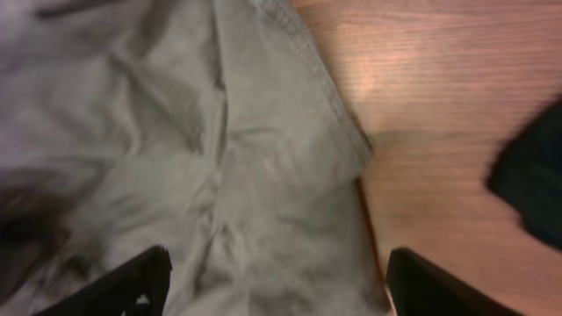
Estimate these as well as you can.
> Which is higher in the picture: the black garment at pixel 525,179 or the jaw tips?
In the picture, the black garment at pixel 525,179 appears higher than the jaw tips.
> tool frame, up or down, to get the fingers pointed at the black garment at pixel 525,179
Shift down.
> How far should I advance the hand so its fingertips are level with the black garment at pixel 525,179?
I'd say 9.3 cm.
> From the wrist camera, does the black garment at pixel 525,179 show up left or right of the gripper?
Easy: right.
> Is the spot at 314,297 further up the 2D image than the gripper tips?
No.
